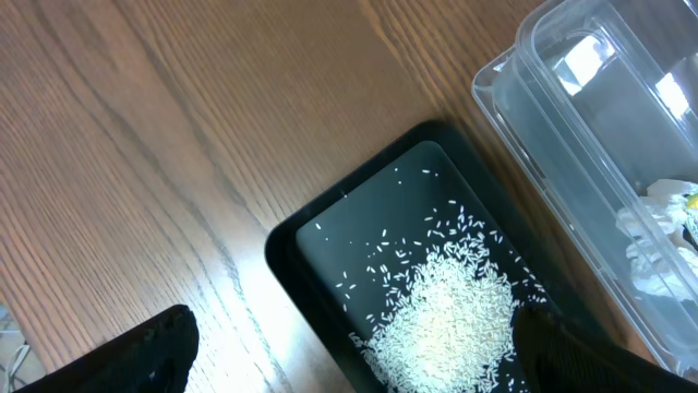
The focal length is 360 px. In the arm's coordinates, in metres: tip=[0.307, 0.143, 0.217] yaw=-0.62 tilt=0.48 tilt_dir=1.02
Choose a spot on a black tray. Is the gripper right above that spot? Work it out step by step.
Black tray: at (384, 198)
Where the gripper would land: (358, 241)
Offset right in the image ≈ 0.023 m
Offset up in the image ≈ 0.038 m
Image right, in the arm's axes = (cos(yaw), sin(yaw)) = (cos(-0.62), sin(-0.62)) = (0.814, -0.581)
Image up, in the arm's axes = (-sin(yaw), cos(yaw)) = (0.581, 0.814)
Move = offset right × image right + offset up × image up = 0.023 × (0.814, -0.581) + 0.038 × (0.581, 0.814) = (0.041, 0.018) m
Target = tip + move = (0.307, 0.143) + (0.041, 0.018) = (0.348, 0.161) m
Length of the move = √(0.041² + 0.018²) = 0.045 m
Lined up (within 0.02 m)? 0.045 ≥ 0.02, so no
